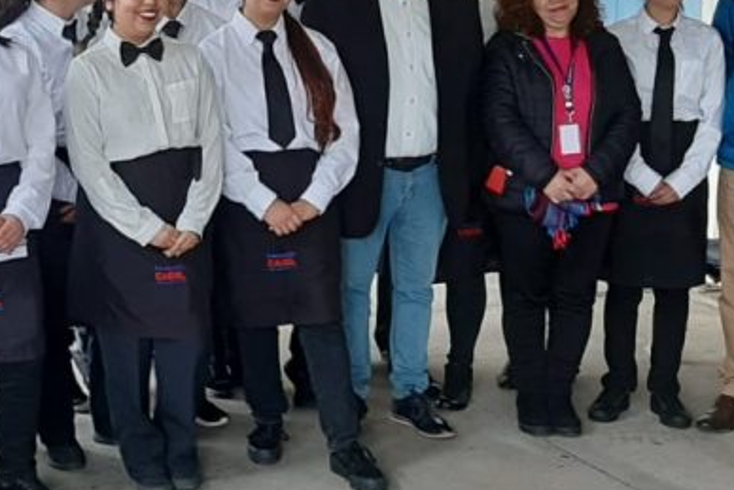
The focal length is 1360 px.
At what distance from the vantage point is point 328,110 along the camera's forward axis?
13.3 feet

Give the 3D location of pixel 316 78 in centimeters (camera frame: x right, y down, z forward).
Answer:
(-15, -49, 406)

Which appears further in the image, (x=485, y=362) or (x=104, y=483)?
(x=485, y=362)

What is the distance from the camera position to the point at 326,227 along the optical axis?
4.11m

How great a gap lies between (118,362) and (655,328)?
6.26ft

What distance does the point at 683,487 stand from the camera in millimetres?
4284

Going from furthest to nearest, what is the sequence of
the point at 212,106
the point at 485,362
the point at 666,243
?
the point at 485,362 → the point at 666,243 → the point at 212,106

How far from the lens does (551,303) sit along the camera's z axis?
466 centimetres

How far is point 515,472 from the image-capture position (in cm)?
434

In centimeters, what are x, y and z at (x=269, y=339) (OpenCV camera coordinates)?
(-31, 30, 430)

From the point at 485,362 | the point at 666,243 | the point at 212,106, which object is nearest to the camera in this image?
the point at 212,106

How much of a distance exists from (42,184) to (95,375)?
3.55 ft

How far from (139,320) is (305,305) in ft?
1.69

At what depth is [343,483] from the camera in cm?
417

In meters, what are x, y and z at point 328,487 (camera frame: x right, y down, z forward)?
(-0.12, 0.72, 4.14)

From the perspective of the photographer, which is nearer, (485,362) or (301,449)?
(301,449)

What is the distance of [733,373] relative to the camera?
4798 mm

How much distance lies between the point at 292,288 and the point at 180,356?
0.39 meters

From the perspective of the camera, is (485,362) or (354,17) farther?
(485,362)

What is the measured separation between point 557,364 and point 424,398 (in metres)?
0.45

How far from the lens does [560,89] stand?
441 cm

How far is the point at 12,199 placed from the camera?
3.52 metres

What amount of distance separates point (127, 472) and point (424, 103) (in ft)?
4.84
